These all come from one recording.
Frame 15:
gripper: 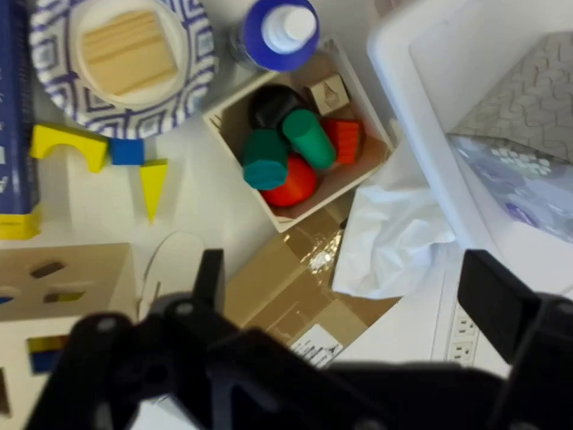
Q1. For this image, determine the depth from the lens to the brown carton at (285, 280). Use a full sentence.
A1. From the lens, the brown carton at (285, 280) is about 44.5cm away.

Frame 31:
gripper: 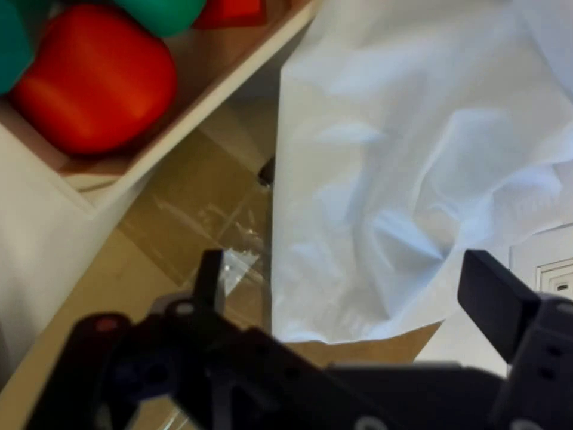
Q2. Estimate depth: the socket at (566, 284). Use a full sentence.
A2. From the viewpoint of this photo, the socket at (566, 284) is 28.4cm away.

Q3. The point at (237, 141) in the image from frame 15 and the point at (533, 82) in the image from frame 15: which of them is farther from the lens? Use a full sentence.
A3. Looking at the point at (237, 141) in the image from frame 15 and the point at (533, 82) in the image from frame 15, the one further back is the point at (237, 141) in the image from frame 15.

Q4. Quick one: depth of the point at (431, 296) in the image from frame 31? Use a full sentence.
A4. Measured from the camera, the point at (431, 296) in the image from frame 31 is 17.5cm away.

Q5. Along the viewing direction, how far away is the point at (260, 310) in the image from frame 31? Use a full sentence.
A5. From the lens, the point at (260, 310) in the image from frame 31 is about 17.5cm away.

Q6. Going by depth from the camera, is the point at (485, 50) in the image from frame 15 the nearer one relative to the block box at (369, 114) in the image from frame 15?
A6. Yes

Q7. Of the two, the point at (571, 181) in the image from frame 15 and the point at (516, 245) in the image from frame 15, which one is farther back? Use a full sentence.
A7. Of the point at (571, 181) in the image from frame 15 and the point at (516, 245) in the image from frame 15, the camera is farther from the point at (516, 245) in the image from frame 15.

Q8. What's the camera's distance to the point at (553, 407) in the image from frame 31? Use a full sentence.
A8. The point at (553, 407) in the image from frame 31 is at a depth of 7.7cm.

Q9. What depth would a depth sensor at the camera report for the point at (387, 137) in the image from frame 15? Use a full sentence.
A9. The point at (387, 137) in the image from frame 15 lies at roughly 42.0cm from the camera.

